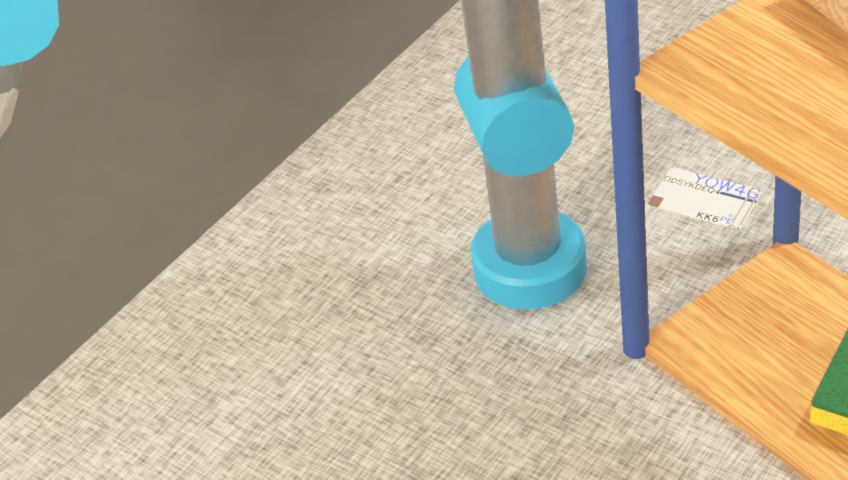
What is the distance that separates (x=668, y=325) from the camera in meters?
1.225

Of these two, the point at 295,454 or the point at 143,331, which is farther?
the point at 143,331

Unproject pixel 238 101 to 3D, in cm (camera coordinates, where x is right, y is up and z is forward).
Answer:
(-31.3, 23.4, 258.9)

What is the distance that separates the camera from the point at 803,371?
1173mm

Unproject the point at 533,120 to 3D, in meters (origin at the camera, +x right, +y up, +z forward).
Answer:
(0.082, 0.089, 1.144)

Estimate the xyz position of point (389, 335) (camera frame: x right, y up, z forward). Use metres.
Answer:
(-0.029, -0.079, 1.270)

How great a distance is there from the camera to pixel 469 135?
144.6 cm

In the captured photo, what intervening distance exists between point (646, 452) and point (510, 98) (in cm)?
28.4

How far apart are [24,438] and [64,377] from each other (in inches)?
2.64

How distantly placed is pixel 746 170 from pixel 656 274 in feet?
0.499

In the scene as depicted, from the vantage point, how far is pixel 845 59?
1015 mm

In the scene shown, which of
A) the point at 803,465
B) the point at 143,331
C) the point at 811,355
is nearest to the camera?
the point at 803,465

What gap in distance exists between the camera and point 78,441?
1227 millimetres

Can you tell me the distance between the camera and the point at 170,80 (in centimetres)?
265.8

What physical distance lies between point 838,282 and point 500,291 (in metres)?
0.273

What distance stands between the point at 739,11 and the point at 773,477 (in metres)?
0.338

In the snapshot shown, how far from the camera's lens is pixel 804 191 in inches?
37.03

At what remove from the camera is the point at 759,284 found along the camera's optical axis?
1245mm

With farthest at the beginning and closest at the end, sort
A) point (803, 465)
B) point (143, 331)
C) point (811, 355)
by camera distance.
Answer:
point (143, 331), point (811, 355), point (803, 465)

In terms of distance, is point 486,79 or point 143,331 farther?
point 143,331

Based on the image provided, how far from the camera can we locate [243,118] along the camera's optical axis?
8.376 ft

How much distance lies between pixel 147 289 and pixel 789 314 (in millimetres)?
549
